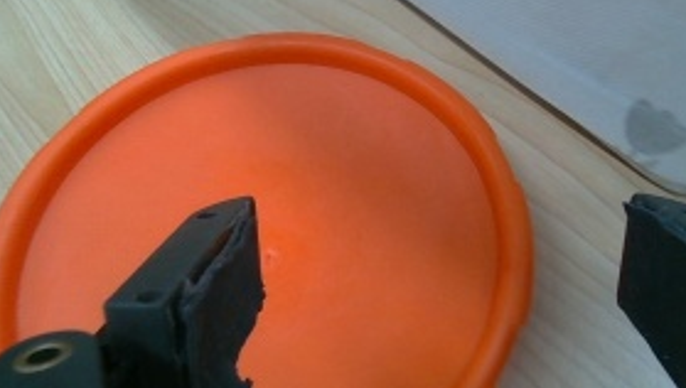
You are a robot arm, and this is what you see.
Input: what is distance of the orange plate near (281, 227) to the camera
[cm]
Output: About 17 centimetres from the camera.
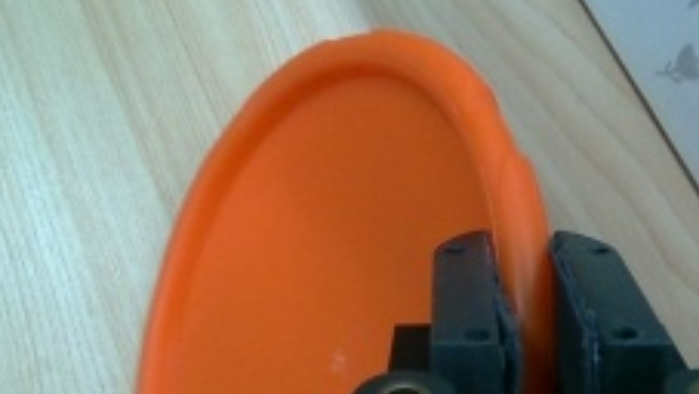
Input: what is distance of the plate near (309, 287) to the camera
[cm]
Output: About 18 centimetres from the camera.
